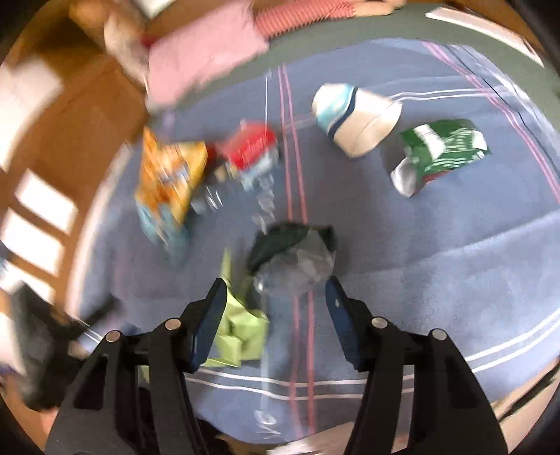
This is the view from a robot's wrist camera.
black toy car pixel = not in the image
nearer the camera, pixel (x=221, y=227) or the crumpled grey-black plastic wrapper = the crumpled grey-black plastic wrapper
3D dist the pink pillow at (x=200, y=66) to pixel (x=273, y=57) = 29.3 centimeters
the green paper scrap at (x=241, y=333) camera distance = 16.4 centimeters
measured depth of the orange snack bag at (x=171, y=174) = 23.2 centimeters
